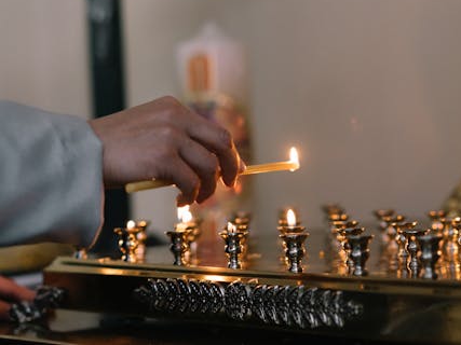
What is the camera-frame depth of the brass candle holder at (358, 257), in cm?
120.8
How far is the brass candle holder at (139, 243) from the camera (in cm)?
149.1
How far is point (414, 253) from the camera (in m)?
1.210
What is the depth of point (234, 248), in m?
1.309
